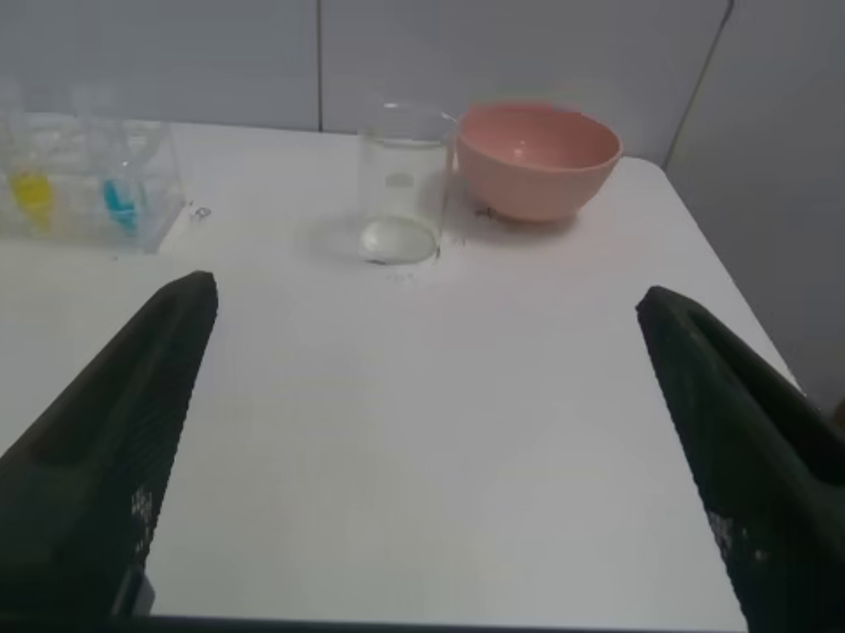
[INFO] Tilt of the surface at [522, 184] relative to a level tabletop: 71°
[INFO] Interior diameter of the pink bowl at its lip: 5.5 inches
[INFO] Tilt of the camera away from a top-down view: 49°
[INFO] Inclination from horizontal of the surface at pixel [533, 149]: 54°
